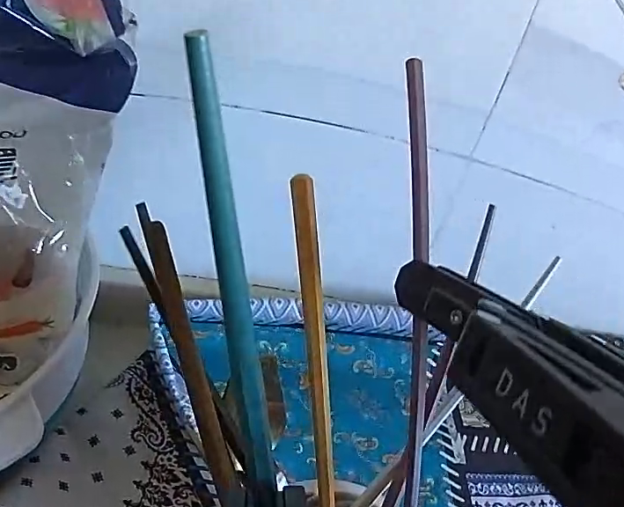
* **viewer distance to the spot at <279, 161>:** 315 millimeters.
* **the spot at <430, 105> observed depth:** 296 millimeters.
* **the spot at <217, 15> depth from viewpoint:** 258 millimeters.
* **the spot at <28, 74>/the spot at <99, 134> farther from lens:** The spot at <99, 134>.
* **depth at the spot at <565, 47>:** 271 millimeters.
* **est. distance the spot at <279, 161> to the spot at <217, 15>:** 94 millimeters.
* **depth of the spot at <187, 210>:** 330 millimeters.
